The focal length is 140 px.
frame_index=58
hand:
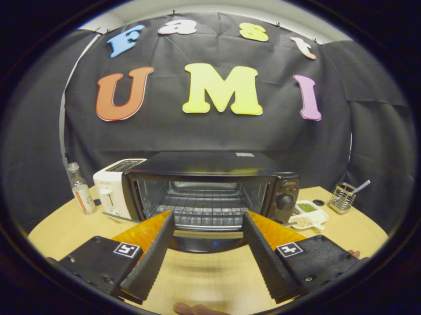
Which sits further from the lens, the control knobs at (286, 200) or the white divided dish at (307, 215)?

That would be the white divided dish.

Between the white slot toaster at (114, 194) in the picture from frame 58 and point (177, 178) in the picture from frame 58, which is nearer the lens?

point (177, 178) in the picture from frame 58

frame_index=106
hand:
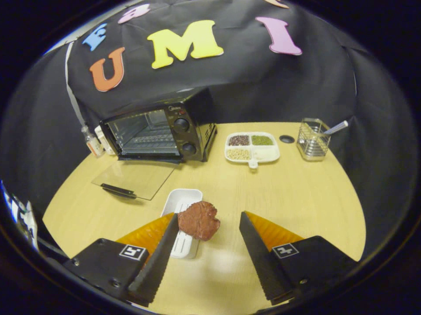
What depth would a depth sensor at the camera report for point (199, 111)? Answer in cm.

Roughly 36.6 cm.

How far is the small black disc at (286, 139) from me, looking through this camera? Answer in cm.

The camera is 43.1 cm from the small black disc at (286, 139).

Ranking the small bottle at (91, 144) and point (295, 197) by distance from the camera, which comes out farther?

My answer is the small bottle at (91, 144).

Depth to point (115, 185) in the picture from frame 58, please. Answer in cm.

Roughly 27.7 cm.

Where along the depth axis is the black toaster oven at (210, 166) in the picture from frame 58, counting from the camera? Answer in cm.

About 27.1 cm.

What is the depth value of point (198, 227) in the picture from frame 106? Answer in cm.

Roughly 15.6 cm.

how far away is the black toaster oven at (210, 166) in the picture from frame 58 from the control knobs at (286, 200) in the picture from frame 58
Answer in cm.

I'd say 16.5 cm.

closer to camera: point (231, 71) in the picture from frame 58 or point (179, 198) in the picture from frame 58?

Point (179, 198) in the picture from frame 58.

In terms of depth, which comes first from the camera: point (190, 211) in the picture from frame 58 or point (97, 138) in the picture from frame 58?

It's point (190, 211) in the picture from frame 58.

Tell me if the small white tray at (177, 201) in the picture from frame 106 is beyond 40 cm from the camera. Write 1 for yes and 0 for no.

0

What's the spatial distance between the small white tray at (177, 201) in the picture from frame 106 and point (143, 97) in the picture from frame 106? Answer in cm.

Roughly 65.0 cm in a straight line.

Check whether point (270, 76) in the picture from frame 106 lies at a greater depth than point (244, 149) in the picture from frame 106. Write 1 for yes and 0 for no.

1

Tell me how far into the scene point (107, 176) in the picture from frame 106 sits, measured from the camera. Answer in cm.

Somewhere near 41.2 cm.

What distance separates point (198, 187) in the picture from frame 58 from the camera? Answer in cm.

Depth: 45.5 cm.

